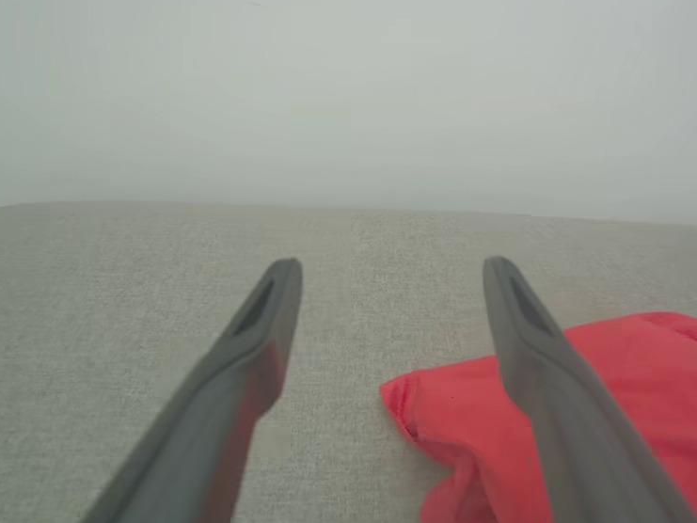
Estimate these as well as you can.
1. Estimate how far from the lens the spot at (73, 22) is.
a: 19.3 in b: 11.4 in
a
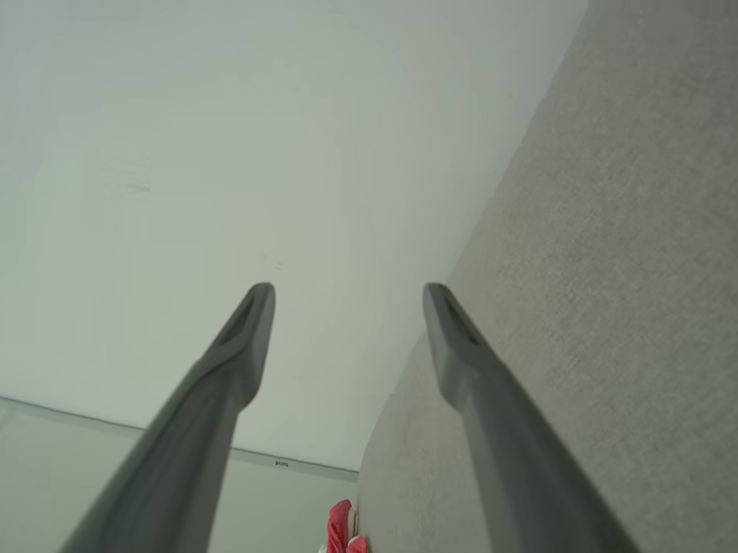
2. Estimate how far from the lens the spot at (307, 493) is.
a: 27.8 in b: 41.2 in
b
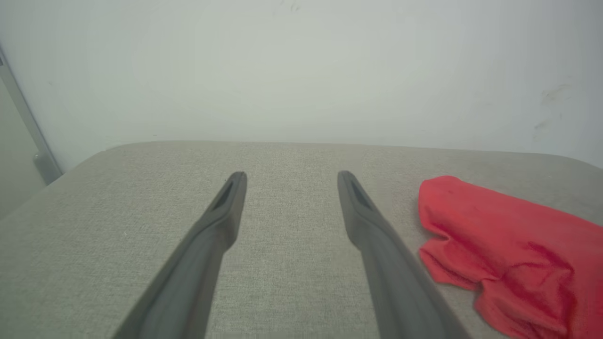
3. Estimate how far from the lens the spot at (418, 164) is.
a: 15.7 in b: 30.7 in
a
